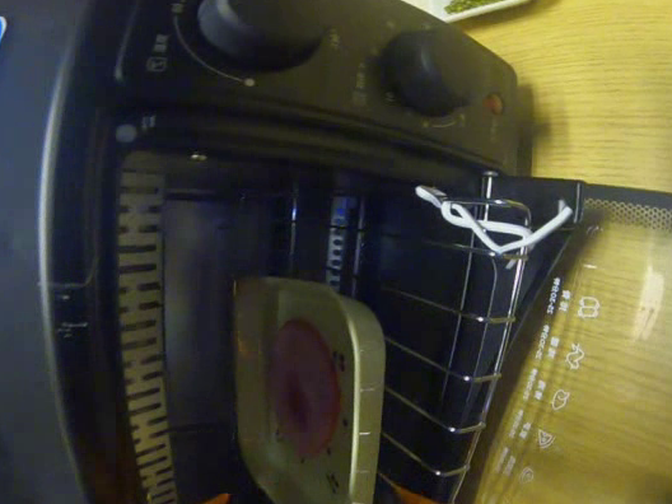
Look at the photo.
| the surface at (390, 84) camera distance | 13 centimetres |
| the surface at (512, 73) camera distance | 17 centimetres |
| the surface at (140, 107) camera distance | 9 centimetres |
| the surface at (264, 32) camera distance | 9 centimetres |
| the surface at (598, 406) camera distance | 14 centimetres |
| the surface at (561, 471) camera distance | 15 centimetres |
